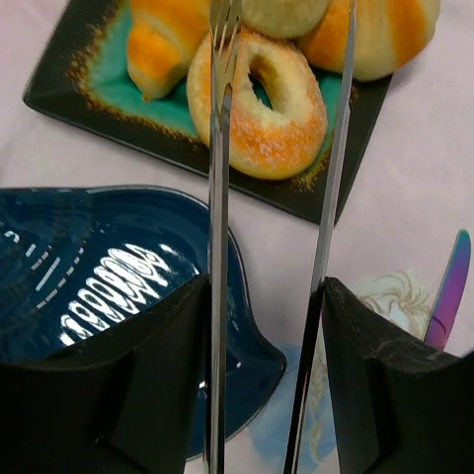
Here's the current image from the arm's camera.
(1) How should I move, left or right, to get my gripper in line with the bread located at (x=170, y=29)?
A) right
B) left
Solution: B
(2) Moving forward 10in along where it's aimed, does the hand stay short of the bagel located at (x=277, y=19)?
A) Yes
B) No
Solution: B
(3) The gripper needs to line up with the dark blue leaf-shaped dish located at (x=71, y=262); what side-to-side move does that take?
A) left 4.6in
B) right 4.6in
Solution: A
